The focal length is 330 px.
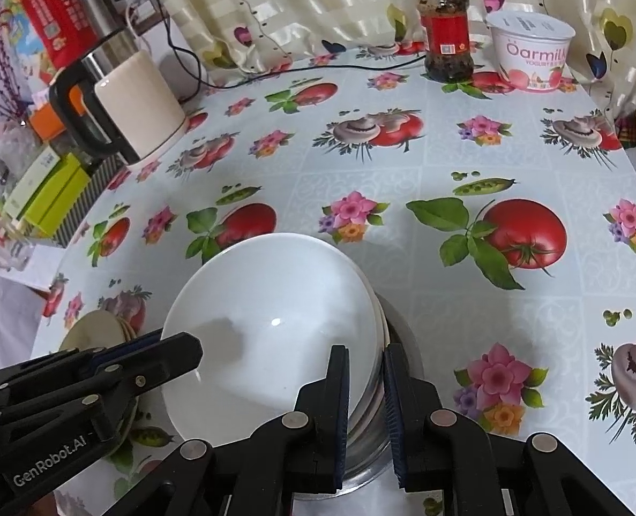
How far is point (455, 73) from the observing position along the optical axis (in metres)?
0.343

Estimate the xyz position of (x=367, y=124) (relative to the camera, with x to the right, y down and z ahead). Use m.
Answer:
(0.052, -0.151, 0.348)

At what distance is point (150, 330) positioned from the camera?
285 mm

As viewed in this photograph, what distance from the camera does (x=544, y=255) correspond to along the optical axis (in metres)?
0.196

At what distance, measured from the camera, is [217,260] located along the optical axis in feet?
0.549

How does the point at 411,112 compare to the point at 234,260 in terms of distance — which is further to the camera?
the point at 411,112

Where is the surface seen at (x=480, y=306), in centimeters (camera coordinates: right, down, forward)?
(10.5, 3.2, 19.4)

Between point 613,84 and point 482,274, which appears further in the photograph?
point 613,84

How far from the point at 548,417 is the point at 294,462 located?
0.162m

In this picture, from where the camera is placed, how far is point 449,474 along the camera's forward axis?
0.059 m

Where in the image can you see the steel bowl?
(371, 462)

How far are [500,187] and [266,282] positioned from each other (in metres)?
0.205

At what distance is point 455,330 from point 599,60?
1.495ft

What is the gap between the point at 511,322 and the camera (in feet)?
0.593

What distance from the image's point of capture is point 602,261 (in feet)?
0.571

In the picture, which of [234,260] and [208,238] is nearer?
[234,260]

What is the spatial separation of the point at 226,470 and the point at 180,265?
283mm

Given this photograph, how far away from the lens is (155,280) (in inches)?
12.60

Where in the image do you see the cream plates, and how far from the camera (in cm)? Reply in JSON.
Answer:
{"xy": [91, 333], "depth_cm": 27.4}
